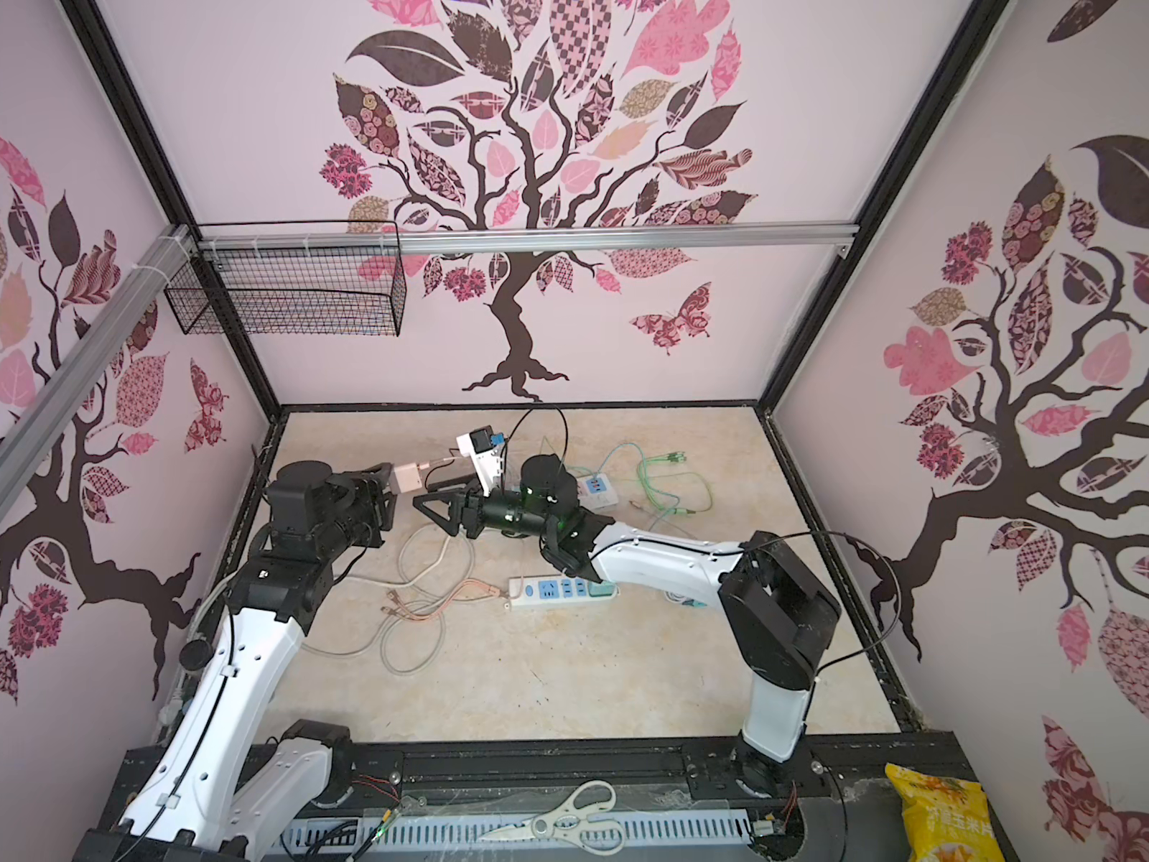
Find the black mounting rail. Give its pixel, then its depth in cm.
(682, 775), 76.0 cm
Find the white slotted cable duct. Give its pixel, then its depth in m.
(421, 836), 0.712 m
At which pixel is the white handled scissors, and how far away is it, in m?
(580, 817), 0.719 m
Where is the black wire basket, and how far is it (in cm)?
(338, 278), 96.8 cm
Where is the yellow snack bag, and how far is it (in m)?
(944, 819), 0.679 m
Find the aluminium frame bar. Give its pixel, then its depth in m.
(157, 266), 0.811 m
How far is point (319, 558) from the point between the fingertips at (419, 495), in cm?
22.6
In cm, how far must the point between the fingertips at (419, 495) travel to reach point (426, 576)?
25.6
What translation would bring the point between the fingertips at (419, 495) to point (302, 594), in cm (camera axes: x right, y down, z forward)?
-7.7, 7.8, -24.9
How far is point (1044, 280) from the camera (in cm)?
64.5
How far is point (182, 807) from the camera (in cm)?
38.8
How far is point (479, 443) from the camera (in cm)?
71.0
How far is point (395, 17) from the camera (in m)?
0.710
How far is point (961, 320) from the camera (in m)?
0.762
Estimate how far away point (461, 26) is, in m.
0.721
